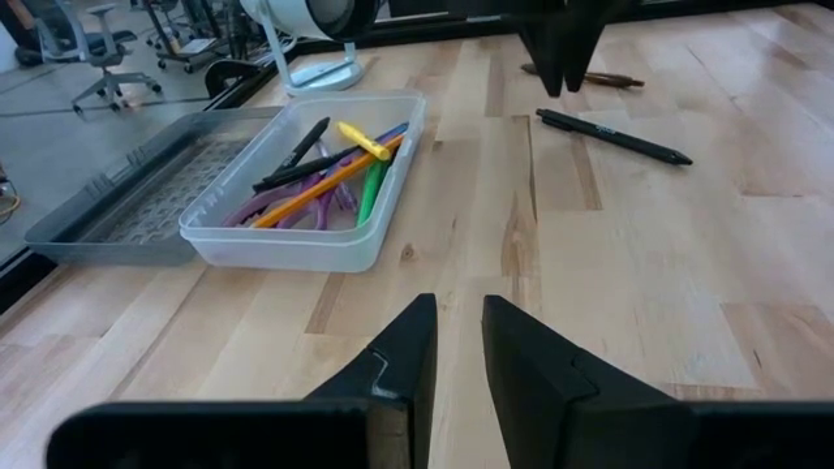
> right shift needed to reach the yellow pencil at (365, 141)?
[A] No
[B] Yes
[A]
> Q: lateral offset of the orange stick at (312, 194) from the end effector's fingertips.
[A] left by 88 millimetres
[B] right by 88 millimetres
[A]
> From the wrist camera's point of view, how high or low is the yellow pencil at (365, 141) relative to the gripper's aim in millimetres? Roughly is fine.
up by 13 millimetres
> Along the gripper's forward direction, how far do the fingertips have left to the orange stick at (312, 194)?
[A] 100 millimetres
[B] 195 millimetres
[B]
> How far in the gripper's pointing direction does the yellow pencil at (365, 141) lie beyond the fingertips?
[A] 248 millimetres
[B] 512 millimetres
[A]
